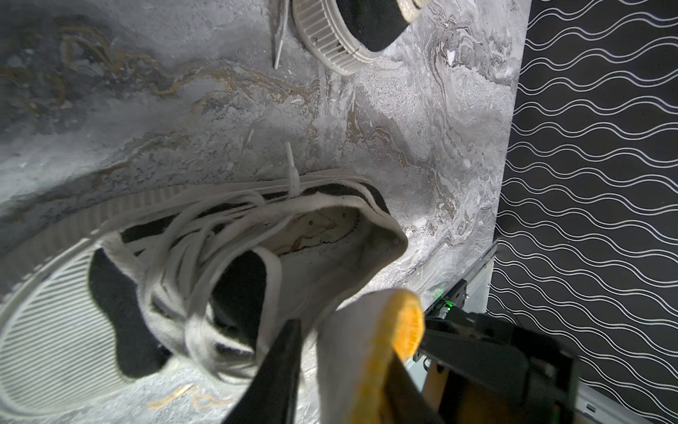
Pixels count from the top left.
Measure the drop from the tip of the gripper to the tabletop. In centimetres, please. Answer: 11.8 cm
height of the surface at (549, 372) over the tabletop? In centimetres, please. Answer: 17.3 cm
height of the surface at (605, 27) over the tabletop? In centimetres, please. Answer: 10.4 cm
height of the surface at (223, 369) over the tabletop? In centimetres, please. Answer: 8.2 cm
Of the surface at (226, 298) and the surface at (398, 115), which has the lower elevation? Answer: the surface at (398, 115)
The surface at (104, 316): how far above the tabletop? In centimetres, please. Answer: 3.9 cm
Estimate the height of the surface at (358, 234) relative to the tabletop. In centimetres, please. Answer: 3.3 cm
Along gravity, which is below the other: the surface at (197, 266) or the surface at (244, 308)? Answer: the surface at (197, 266)
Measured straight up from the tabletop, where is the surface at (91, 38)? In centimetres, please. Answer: 0.0 cm
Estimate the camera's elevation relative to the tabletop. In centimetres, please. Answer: 17.8 cm
